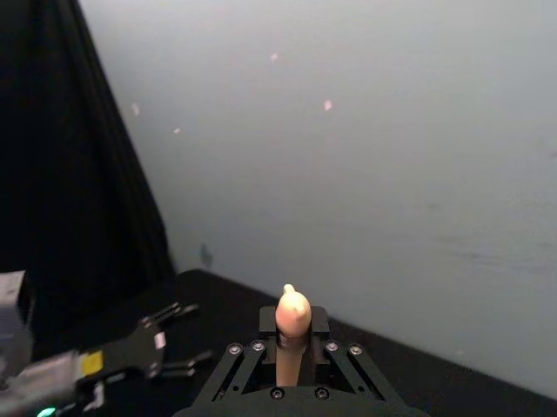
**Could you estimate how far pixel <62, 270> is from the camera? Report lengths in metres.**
About 0.885 m

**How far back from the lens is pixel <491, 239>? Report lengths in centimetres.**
About 37.1 cm

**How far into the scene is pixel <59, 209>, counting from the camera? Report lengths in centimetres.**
About 87.6 cm

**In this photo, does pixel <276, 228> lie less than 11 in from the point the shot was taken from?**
No

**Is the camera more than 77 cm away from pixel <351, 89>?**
No

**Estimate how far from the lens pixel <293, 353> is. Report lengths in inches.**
About 6.1 in

